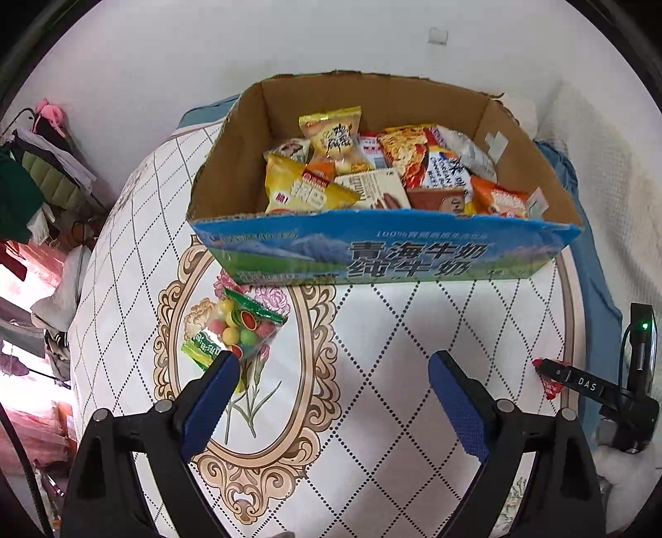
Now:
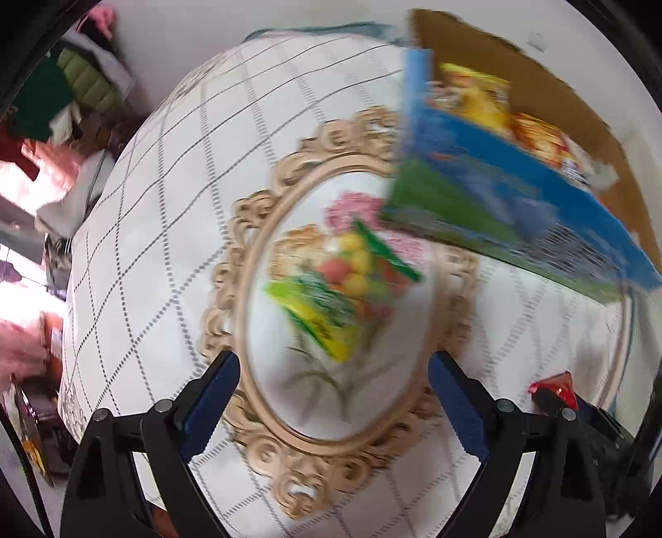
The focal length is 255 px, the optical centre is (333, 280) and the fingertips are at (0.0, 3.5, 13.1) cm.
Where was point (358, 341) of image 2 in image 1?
[246, 376]
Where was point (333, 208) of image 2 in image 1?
[216, 283]
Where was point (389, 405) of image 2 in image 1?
[287, 422]
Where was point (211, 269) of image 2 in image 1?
[152, 341]
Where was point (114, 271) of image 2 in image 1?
[97, 352]
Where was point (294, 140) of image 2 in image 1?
[189, 237]
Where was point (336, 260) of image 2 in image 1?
[215, 321]
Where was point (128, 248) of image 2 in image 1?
[103, 335]
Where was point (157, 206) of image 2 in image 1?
[116, 303]
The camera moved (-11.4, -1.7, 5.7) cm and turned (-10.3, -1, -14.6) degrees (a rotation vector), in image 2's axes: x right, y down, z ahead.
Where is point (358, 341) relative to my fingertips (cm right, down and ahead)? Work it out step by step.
Same point in image 1: (246, 376)
Lens distortion: too large to triangulate
Depth by eye ≈ 18.4 cm
Right of the camera = (x − centre x) × depth ÷ focal length = (358 − 333) × 18.4 ÷ 255 = 1.8 cm
Down from the camera = (y − centre y) × depth ÷ focal length = (341 − 280) × 18.4 ÷ 255 = 4.4 cm
From the fingertips = (right, down, depth) − fingertips = (1.8, 4.4, 18.4) − (0.0, 3.5, 13.1) = (1.8, 0.9, 5.3) cm
Between the fingers? no
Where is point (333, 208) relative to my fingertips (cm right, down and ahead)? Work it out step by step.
Same point in image 1: (216, 283)
Lens distortion: too large to triangulate
Depth by eye ≈ 20.0 cm
Right of the camera ≈ 0.0 cm
Down from the camera ≈ -5.8 cm
From the fingertips = (right, down, depth) − fingertips = (0.0, -5.8, 20.0) − (0.0, 3.5, 13.1) = (0.0, -9.3, 6.9) cm
Between the fingers? no
